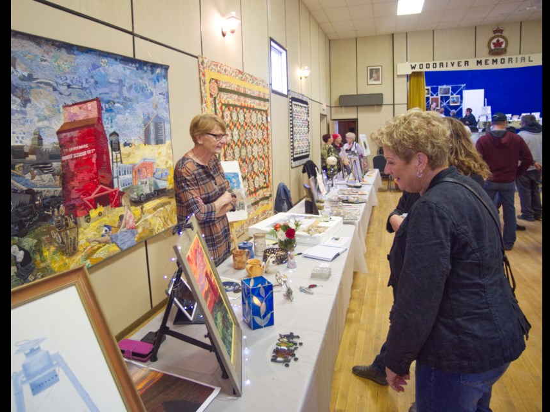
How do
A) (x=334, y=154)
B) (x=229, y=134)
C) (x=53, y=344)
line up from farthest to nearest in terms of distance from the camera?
(x=334, y=154), (x=229, y=134), (x=53, y=344)

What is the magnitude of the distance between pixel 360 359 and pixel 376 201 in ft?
14.5

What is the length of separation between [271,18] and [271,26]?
127 millimetres

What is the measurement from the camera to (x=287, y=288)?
6.02ft

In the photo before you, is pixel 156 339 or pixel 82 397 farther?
pixel 156 339

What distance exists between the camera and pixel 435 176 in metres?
1.27

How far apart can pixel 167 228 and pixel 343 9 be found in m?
7.26

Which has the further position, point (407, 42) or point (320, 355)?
point (407, 42)

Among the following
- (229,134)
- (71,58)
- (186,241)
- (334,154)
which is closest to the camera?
(186,241)

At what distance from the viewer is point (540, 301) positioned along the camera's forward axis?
3.48 metres

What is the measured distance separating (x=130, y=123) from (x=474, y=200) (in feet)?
7.06

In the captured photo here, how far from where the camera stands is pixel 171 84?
306cm

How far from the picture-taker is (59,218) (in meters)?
1.97

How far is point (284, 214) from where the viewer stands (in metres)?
3.40

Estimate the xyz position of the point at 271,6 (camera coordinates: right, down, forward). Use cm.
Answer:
(-5, -307, 573)

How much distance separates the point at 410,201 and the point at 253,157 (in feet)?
9.64

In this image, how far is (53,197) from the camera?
193 centimetres

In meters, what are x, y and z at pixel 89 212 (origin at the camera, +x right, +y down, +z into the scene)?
(-1.08, 0.04, 2.17)

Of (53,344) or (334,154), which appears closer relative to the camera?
(53,344)

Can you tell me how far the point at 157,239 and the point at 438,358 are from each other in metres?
2.26

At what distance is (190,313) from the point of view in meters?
1.57

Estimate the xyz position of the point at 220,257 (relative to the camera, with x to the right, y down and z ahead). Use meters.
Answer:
(-0.34, 0.33, 2.38)

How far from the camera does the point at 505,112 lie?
10.4m
